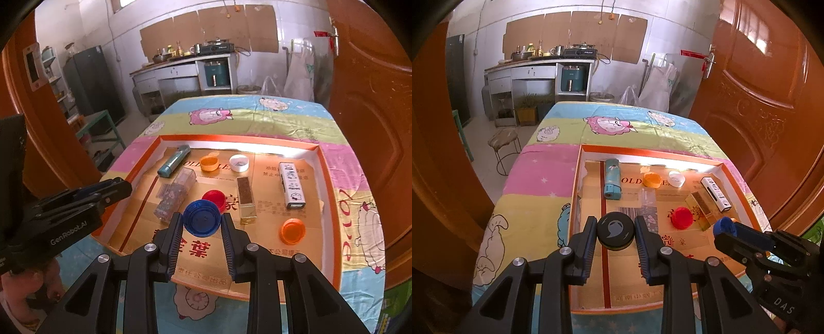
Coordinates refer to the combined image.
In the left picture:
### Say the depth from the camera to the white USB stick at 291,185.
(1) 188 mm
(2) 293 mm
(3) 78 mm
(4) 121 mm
1

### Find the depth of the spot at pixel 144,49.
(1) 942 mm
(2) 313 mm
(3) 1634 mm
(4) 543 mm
3

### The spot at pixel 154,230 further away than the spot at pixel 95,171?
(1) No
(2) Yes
1

